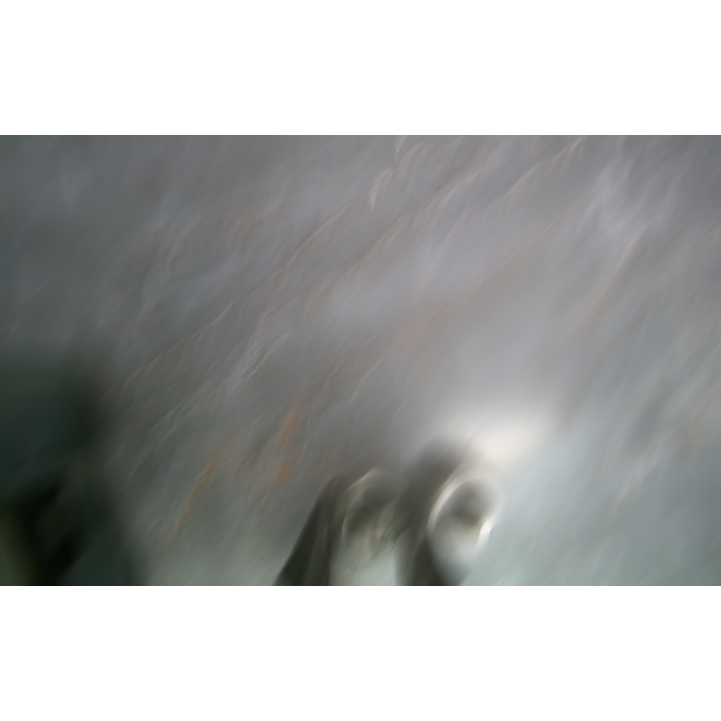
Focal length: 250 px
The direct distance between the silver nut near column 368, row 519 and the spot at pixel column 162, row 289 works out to 110mm.
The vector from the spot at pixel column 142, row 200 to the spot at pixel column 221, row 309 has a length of 43mm.
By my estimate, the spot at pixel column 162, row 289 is 90mm from the camera.
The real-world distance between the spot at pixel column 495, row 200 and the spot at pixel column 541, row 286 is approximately 33mm.
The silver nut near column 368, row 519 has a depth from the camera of 98mm.
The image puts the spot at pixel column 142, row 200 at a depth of 86mm.
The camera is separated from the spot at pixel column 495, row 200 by 89mm.
